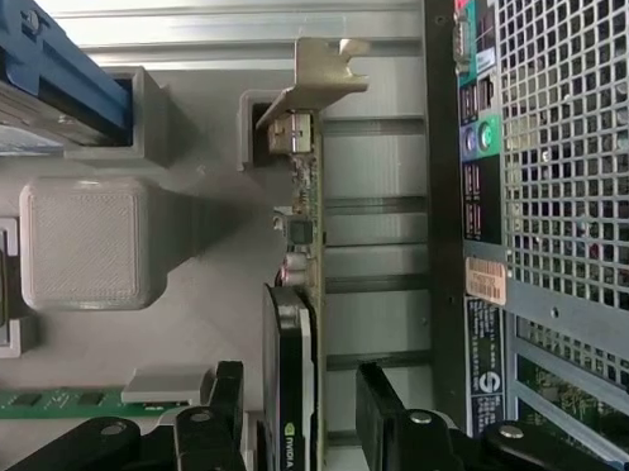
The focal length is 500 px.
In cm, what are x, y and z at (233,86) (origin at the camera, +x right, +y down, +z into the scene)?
(-4.0, -7.3, 24.1)

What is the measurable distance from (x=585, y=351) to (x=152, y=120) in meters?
0.185

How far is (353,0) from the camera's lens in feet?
0.819

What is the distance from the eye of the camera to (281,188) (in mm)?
246

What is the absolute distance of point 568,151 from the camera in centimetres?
16.3

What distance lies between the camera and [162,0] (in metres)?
0.241

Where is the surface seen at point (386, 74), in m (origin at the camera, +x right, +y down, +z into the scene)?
(0.036, -0.082, 0.253)

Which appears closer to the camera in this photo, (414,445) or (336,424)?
(414,445)

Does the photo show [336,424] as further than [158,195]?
Yes

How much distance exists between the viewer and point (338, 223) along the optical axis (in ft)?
0.838

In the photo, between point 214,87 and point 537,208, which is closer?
point 537,208

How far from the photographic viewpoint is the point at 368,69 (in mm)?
252

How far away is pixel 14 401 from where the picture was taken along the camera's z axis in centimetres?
22.2

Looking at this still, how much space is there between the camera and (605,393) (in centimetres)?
15.4

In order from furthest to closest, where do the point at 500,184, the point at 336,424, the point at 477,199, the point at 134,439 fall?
the point at 336,424 > the point at 477,199 > the point at 500,184 > the point at 134,439

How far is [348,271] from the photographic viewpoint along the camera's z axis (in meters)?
0.257

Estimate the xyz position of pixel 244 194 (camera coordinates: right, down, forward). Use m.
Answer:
(-0.034, -0.020, 0.244)

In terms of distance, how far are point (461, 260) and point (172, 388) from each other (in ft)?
0.483

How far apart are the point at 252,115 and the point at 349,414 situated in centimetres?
15.9

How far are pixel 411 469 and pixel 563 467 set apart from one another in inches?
1.05

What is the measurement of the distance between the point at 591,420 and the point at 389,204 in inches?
5.02

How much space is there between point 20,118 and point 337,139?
0.489 feet

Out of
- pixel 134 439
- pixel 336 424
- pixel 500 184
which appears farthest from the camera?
pixel 336 424
